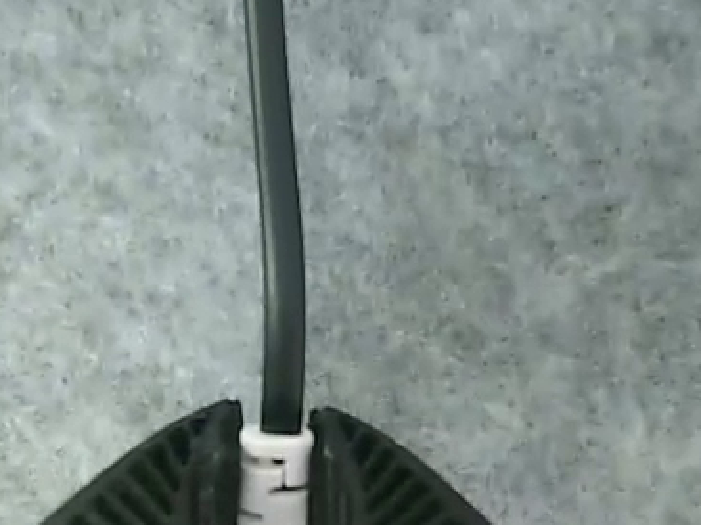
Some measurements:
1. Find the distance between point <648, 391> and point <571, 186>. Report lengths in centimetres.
3.9
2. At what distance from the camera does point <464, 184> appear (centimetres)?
15.1
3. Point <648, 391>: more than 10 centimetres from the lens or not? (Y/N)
Y
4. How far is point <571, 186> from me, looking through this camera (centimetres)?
15.2
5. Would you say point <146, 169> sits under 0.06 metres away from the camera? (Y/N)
N
